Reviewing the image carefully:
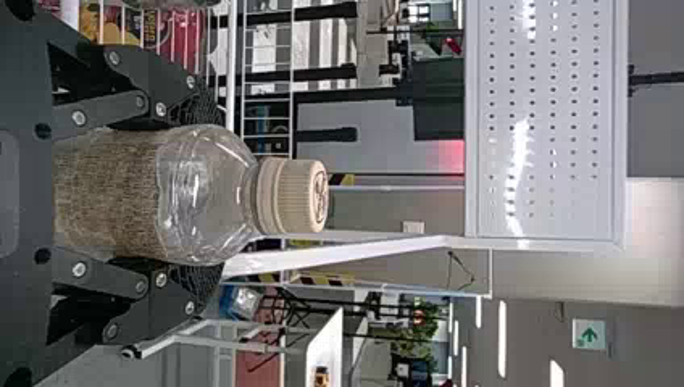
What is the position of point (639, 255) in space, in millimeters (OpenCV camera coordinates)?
(1565, 341, 1857)

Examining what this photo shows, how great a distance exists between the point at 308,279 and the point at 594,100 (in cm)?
193.9

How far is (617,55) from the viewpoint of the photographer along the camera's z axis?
43.6cm

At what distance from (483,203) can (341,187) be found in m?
1.440

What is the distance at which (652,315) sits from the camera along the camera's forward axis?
2217 mm

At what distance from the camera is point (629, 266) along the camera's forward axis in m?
1.866

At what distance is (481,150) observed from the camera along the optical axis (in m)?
0.460

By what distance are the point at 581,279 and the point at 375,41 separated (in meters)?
6.502

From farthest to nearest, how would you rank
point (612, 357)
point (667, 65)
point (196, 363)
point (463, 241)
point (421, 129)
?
point (612, 357) > point (667, 65) > point (196, 363) > point (421, 129) > point (463, 241)

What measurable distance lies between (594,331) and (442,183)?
1.816 m

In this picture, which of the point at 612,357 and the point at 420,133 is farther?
the point at 612,357

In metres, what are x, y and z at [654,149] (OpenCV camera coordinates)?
(1.959, -0.274, 2.216)

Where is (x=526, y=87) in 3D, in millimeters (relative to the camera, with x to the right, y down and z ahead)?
(233, -135, 452)

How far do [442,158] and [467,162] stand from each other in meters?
1.713

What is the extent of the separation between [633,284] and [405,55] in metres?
7.774

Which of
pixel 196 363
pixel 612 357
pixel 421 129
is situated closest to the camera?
pixel 421 129

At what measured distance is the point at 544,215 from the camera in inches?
17.60

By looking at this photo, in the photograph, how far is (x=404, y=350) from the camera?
19.312 feet

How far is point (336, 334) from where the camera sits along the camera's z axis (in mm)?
1680

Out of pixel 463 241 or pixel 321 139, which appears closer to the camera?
pixel 463 241

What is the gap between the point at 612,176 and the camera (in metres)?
0.434

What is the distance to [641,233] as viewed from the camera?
6.105 ft

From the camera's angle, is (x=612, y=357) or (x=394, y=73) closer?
(x=612, y=357)
